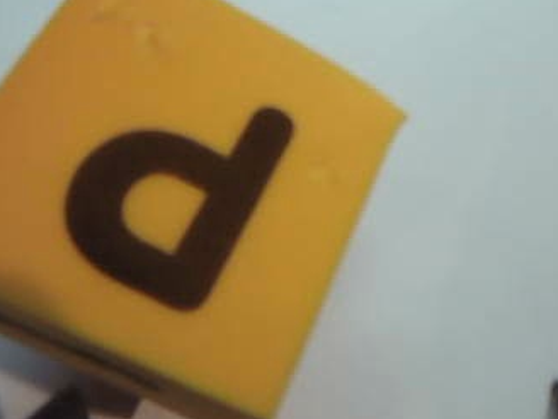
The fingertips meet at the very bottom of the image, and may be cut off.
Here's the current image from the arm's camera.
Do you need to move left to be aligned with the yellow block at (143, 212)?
Yes.

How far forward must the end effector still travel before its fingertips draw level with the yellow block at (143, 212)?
1.5 cm.

